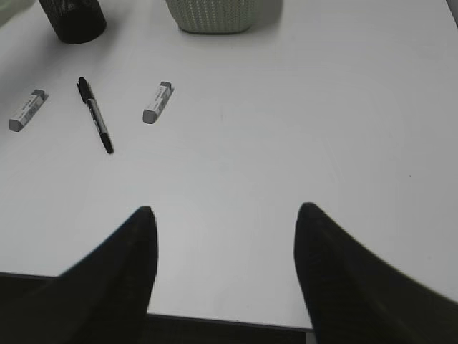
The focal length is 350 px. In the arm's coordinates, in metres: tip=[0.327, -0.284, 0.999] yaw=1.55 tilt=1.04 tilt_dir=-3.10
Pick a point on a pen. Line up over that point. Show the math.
Pen: pixel (95, 115)
Where the gripper would land: (250, 337)
Offset right in the image ~ -0.179 m
Offset up in the image ~ 0.252 m
Image right, in the arm's axes = (cos(yaw), sin(yaw)) = (cos(1.55), sin(1.55)) = (0.021, 1.000)
Image up, in the arm's axes = (-sin(yaw), cos(yaw)) = (-1.000, 0.021)
Move = offset right * image right + offset up * image up = -0.179 * (0.021, 1.000) + 0.252 * (-1.000, 0.021) = (-0.256, -0.174) m
Target = tip + move = (0.327, -0.284) + (-0.256, -0.174) = (0.071, -0.458) m
Length of the move = sqrt((-0.256)**2 + (-0.174)**2) = 0.310 m
Already lined up (within 0.02 m)? 0.310 >= 0.02, so no
